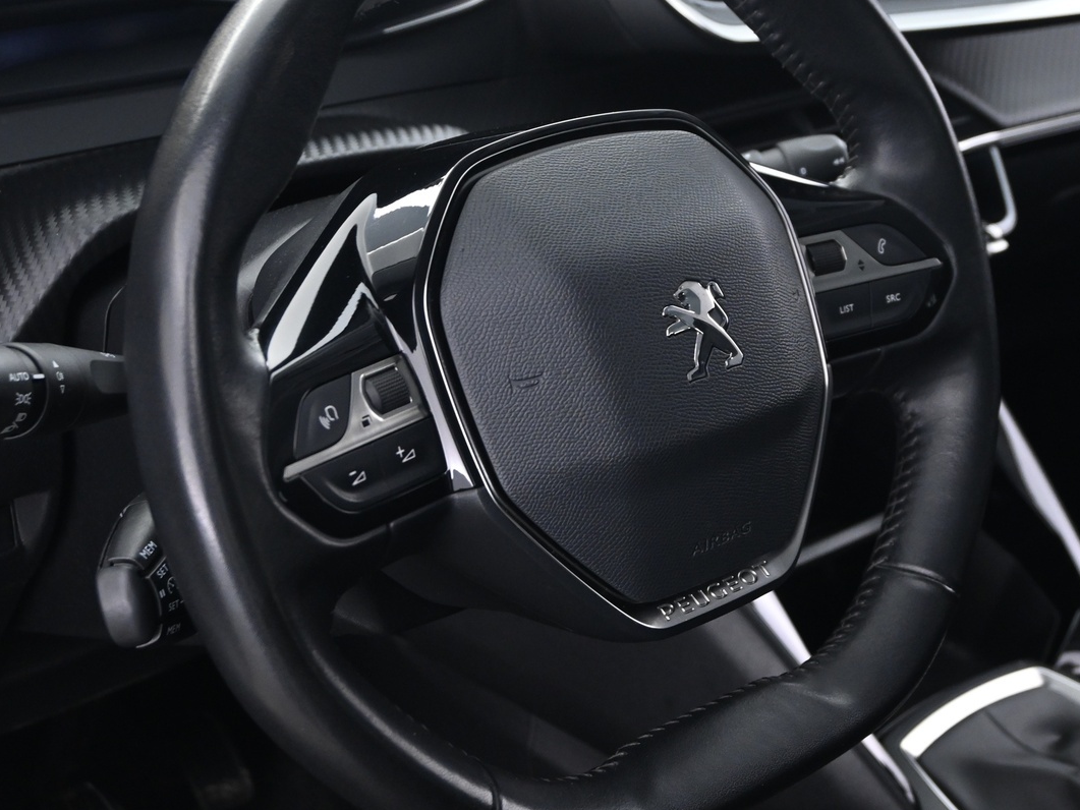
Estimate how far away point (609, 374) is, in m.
0.601
